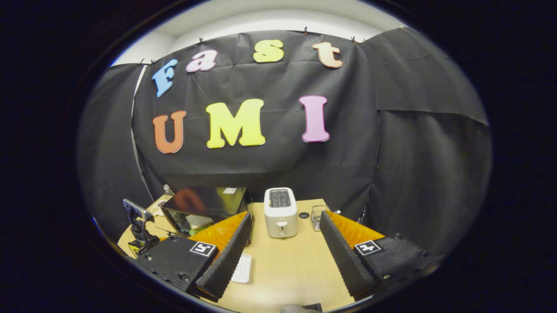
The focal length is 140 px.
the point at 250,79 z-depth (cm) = 69
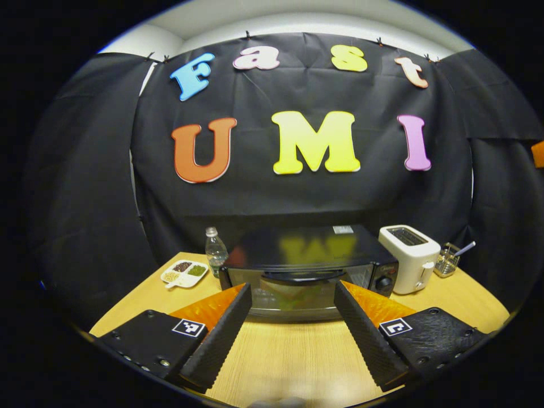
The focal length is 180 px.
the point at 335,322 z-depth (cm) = 30
